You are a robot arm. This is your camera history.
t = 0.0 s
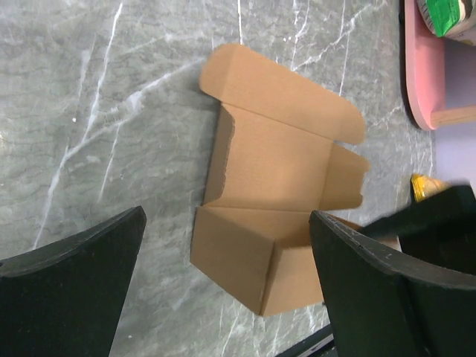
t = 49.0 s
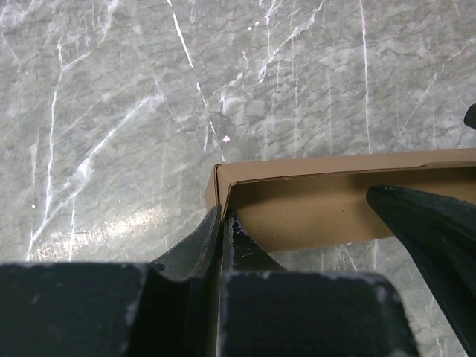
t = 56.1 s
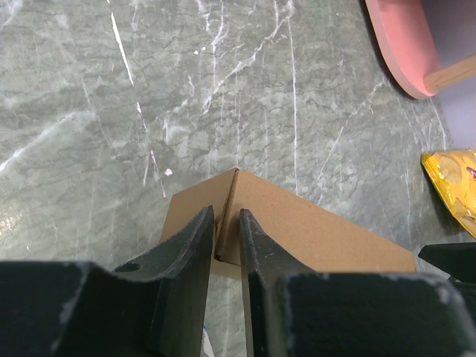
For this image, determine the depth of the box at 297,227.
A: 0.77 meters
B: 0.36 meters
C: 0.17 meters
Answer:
C: 0.17 meters
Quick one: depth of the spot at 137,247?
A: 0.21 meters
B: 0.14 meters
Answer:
A: 0.21 meters
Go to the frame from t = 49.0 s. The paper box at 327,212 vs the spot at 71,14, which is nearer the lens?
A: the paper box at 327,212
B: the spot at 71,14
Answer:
A: the paper box at 327,212
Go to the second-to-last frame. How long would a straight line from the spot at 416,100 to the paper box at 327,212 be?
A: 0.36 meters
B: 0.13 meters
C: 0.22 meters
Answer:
C: 0.22 meters
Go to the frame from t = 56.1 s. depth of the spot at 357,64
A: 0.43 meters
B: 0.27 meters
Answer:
A: 0.43 meters
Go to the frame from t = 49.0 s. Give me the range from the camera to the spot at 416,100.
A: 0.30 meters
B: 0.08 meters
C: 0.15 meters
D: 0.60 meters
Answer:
A: 0.30 meters
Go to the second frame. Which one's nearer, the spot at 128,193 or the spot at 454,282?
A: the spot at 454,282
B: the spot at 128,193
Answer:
A: the spot at 454,282
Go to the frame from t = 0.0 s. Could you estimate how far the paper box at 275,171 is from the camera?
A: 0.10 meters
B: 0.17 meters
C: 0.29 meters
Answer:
C: 0.29 meters
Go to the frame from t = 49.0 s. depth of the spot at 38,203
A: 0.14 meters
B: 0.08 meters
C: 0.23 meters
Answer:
C: 0.23 meters
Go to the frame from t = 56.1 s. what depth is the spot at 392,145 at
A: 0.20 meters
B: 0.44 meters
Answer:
B: 0.44 meters
